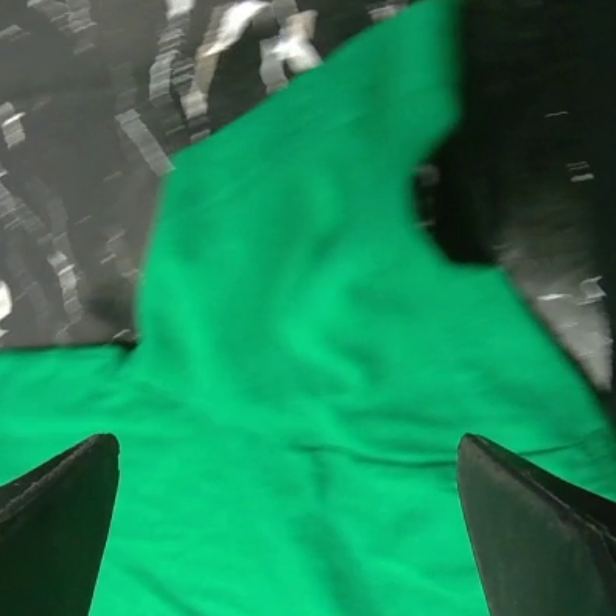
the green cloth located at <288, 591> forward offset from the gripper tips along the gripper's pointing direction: 3cm
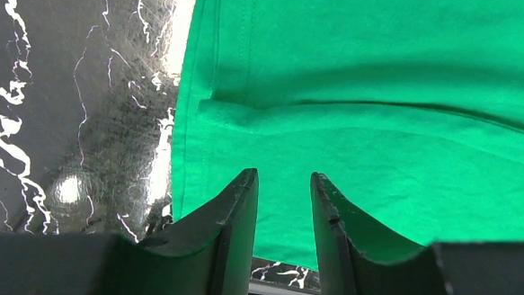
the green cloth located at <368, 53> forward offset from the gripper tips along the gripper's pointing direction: 10cm
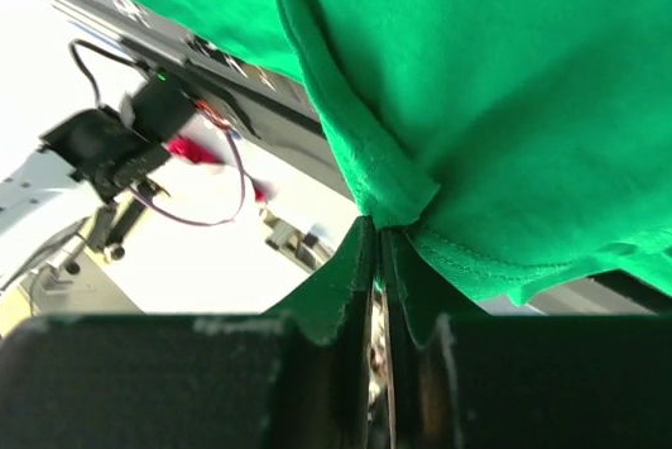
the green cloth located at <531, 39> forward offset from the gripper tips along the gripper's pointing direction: 4cm
